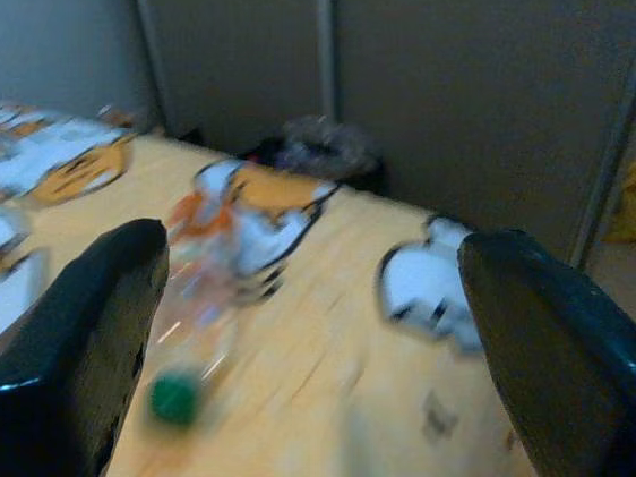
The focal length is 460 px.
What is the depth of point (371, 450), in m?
0.231
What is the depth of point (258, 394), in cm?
24.5
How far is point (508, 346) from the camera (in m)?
0.082
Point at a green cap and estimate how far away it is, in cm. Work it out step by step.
Location: (175, 398)
Opposite edges: (148, 395), (198, 402)
Size in the image = √((198 − 148)² + (402 − 395)²) = 50 px
True size ≈ 2.5 cm
Depth = focal length × true size ÷ size in the image = 460 × 2.5 ÷ 50 = 23.0 cm
